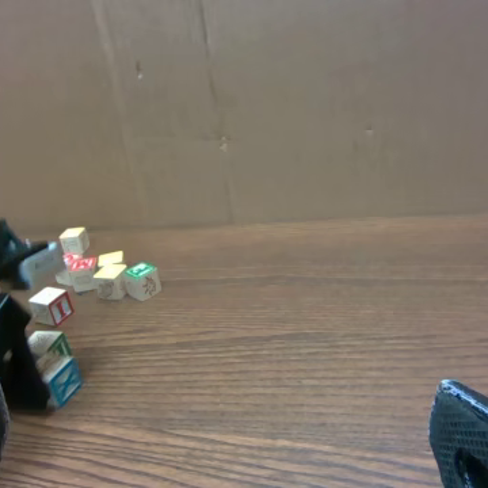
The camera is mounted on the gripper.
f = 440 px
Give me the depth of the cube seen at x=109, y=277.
Somewhere near 50 centimetres.
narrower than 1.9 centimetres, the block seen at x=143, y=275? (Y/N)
N.
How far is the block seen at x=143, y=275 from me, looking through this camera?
About 49 centimetres.
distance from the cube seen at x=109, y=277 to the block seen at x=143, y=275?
Roughly 4 centimetres in a straight line.
